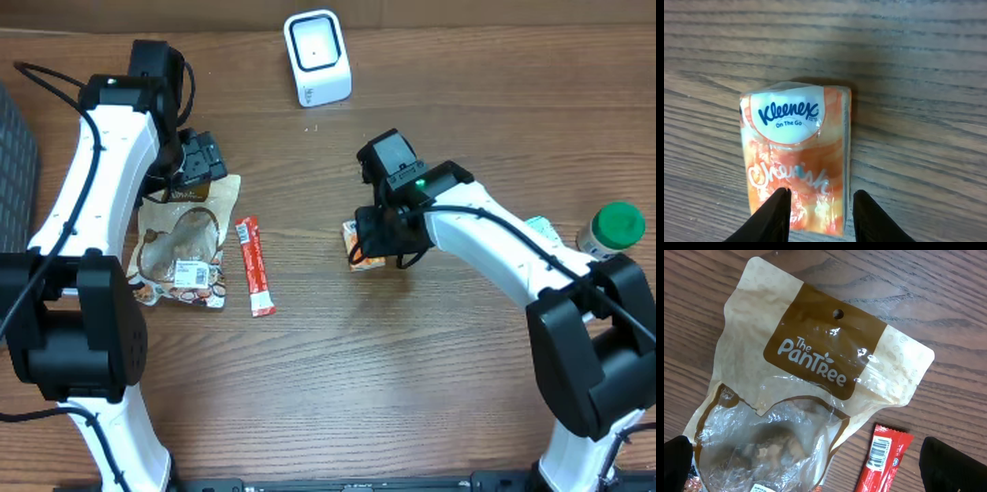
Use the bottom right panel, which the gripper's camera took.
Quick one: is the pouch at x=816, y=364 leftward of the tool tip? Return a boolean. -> False
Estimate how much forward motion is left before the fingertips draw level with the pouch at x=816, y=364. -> Approximately 7.0 centimeters.
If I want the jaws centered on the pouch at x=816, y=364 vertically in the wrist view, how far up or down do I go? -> The pouch at x=816, y=364 is 0.9 centimeters up.
